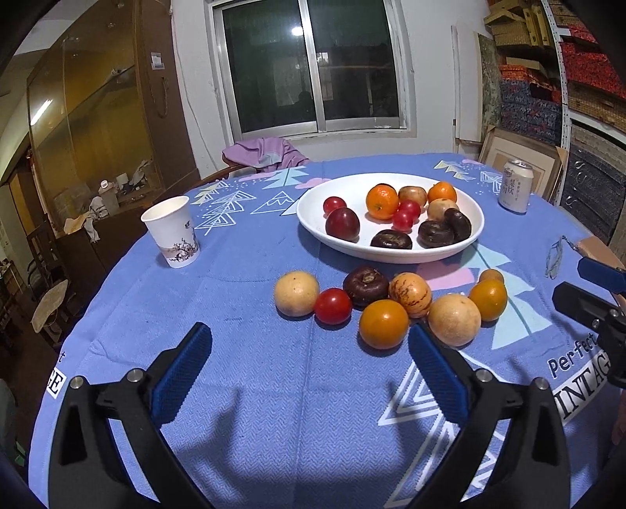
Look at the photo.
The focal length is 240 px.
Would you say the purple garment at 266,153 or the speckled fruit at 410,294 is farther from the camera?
purple garment
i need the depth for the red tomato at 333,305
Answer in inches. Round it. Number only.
7
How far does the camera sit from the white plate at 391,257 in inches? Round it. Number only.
9
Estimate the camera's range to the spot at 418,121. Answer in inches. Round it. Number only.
47
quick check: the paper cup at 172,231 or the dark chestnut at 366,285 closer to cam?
dark chestnut
